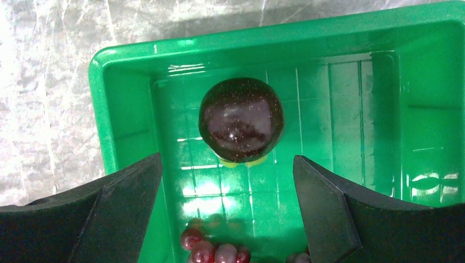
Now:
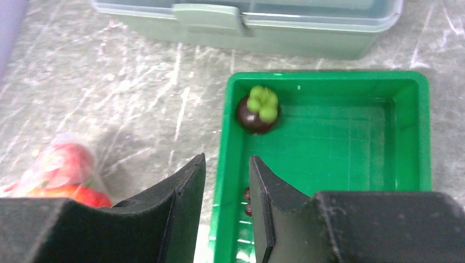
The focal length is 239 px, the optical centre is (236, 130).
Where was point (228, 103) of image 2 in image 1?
[104, 117]
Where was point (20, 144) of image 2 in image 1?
out of view
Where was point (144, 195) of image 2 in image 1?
on the gripper
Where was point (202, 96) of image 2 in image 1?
[73, 89]
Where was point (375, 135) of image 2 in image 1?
[368, 116]
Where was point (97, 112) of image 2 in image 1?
out of view
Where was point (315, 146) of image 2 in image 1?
[277, 147]
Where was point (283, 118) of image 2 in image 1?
hidden
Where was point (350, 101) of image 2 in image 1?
[325, 64]
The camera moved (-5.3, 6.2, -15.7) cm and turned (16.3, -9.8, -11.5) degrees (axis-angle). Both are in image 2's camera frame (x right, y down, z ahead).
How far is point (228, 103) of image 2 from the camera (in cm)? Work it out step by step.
In image 1: (104, 117)
Lens distortion: small
With the camera's turn undone = (104, 117) rotated by (-16.3, 9.8, 11.5) degrees = (150, 163)
Shift in x = 150 - 228 = -78 px
Pixels from centre = 150 - 236 = -86 px
Depth = (focal length × move right - pixels from centre × move ahead) / shift = (239 × (-5.3) - (-86) × (-15.7)) / (-78) = (-1266.7 - 1350.2) / (-78) = -2616.9 / (-78) = 33.6 cm
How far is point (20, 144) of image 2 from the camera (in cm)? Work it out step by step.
In image 1: out of view, so can't triangulate
Estimated depth ≈ 51.6 cm
